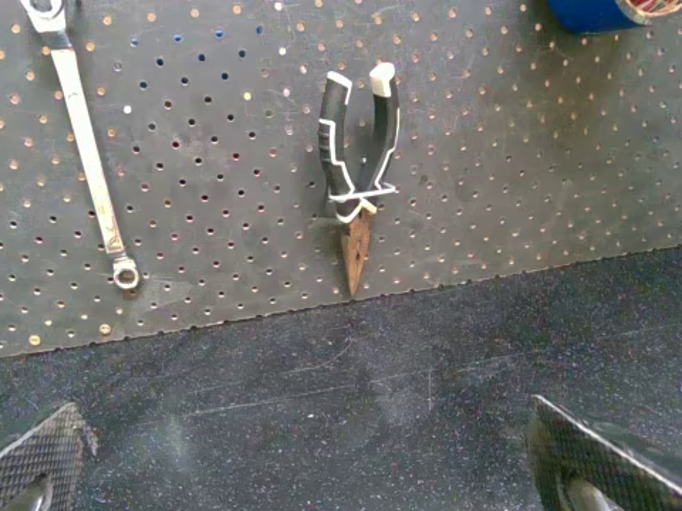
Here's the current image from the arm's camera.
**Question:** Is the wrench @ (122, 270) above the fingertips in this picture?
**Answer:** Yes.

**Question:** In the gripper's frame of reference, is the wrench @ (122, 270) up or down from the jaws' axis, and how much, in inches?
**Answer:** Move the gripper 3.3 inches down.

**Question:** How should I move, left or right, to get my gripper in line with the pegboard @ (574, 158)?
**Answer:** Confirmed: right.

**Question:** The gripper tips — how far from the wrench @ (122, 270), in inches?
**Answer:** 10.5 inches.

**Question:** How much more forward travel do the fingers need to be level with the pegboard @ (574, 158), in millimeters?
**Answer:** It's 301 millimeters.

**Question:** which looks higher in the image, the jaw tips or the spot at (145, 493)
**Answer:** The jaw tips are higher in the image.

